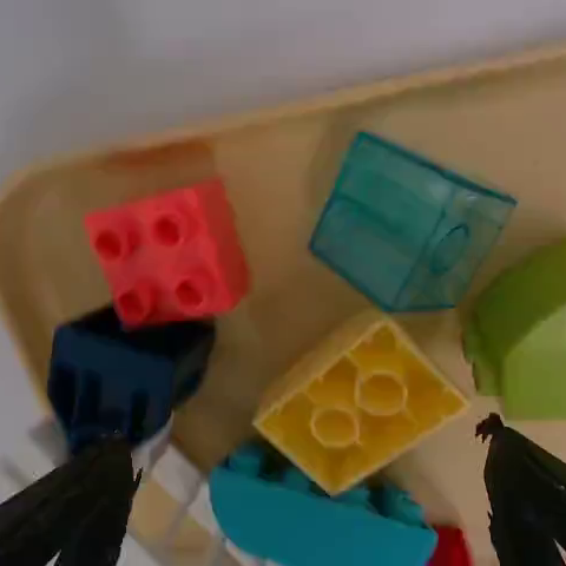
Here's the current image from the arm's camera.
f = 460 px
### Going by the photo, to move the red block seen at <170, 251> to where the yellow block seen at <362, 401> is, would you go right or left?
right

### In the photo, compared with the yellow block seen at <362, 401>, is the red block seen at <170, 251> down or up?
up

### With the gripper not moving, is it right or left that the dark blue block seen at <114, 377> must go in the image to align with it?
right

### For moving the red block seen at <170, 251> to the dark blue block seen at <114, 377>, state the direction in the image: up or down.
down

